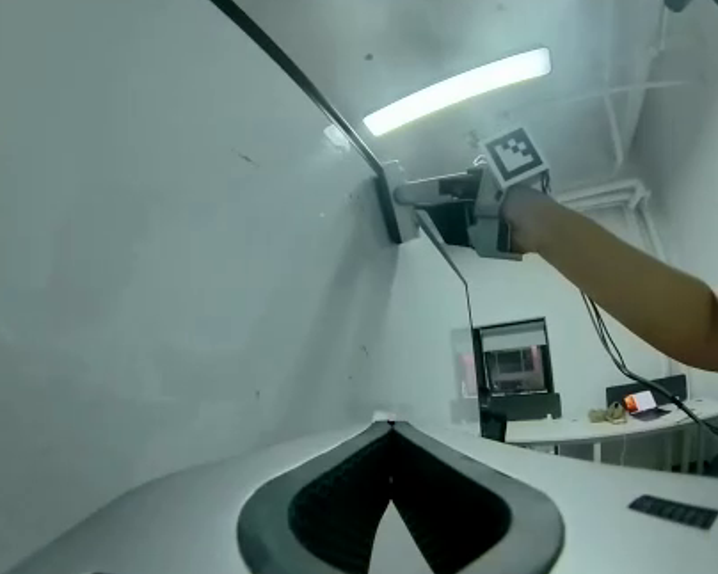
### camera-to-surface at (574, 432) minus camera-to-surface at (313, 304)? Report lengths in cm.
135.5 cm more distance.

### camera-to-surface at (606, 438) minus camera-to-surface at (283, 402)? Report lengths in cm.
115.9 cm more distance.

### camera-to-surface at (619, 285) minus camera-to-surface at (215, 214)? Report lengths in cm.
7.0 cm more distance.

### what depth is the surface at (544, 397) at
Report lengths in cm.
About 212.5 cm.

### How far would I have to move to get from the surface at (283, 402) to the surface at (619, 285) in a straight line? Report lengths in cm.
I get 35.1 cm.

### Roughly how far is the surface at (544, 397) from the surface at (606, 438) in the actual scene? Report lengths in cm.
Roughly 79.8 cm.

